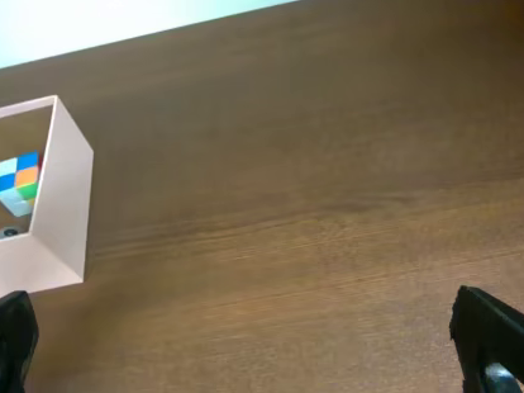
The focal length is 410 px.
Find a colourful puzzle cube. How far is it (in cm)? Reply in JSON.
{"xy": [15, 175], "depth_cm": 47.1}
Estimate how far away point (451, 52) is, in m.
0.559
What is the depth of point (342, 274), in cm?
39.1
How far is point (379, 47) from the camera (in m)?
0.589
